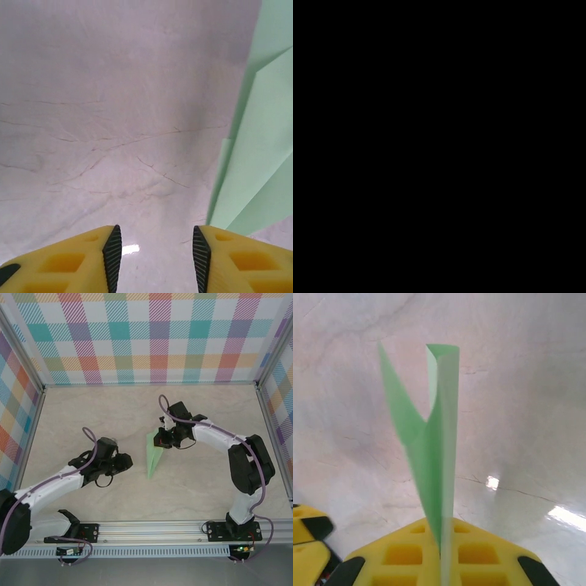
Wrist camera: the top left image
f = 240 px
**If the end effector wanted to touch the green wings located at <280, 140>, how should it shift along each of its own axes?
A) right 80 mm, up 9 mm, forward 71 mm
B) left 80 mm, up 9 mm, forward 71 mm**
A)

